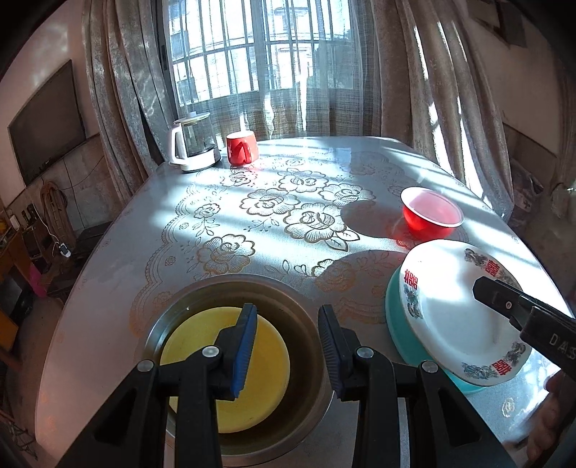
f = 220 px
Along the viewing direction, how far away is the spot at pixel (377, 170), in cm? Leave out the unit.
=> 51.9
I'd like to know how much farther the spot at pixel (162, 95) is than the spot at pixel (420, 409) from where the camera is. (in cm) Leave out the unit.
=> 67.4
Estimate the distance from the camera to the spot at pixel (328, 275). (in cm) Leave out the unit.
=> 28.2
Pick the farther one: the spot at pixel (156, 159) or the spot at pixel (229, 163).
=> spot at pixel (156, 159)
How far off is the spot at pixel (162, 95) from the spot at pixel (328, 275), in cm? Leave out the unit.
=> 109.0
